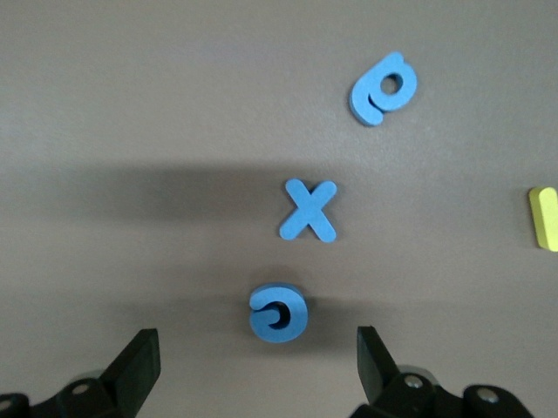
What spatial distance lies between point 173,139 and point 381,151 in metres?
0.11

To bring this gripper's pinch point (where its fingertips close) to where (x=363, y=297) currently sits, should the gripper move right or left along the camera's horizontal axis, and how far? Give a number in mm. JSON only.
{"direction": "right", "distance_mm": 55}

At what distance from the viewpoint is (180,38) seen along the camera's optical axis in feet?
0.56

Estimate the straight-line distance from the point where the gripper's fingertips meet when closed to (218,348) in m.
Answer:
0.04

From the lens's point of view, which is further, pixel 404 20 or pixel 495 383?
pixel 495 383

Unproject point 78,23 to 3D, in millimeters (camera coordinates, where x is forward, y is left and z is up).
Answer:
(170, 103, 95)

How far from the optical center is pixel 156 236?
0.597 feet

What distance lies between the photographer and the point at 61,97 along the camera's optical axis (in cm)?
17.4

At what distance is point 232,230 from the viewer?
0.18m

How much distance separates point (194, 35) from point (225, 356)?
172mm

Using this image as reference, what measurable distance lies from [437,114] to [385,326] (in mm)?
115

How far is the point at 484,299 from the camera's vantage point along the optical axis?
0.592ft

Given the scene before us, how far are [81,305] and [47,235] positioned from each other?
0.04 metres

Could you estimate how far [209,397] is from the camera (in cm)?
19.2

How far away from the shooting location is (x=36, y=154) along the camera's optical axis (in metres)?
0.18

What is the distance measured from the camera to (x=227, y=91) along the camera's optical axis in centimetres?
17.2

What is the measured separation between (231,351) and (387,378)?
0.10 metres

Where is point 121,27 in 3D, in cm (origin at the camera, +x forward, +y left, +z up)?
(16.9, 8.1, 9.3)

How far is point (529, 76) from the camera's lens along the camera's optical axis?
0.17 m

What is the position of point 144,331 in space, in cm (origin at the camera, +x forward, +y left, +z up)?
(14.2, 5.8, -5.1)

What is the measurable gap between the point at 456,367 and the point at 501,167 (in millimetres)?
112

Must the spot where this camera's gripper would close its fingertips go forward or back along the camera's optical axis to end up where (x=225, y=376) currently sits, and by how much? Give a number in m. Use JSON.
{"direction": "forward", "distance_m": 0.027}

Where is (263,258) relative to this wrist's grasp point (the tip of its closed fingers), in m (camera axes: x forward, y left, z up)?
(0.018, -0.002, 0.034)
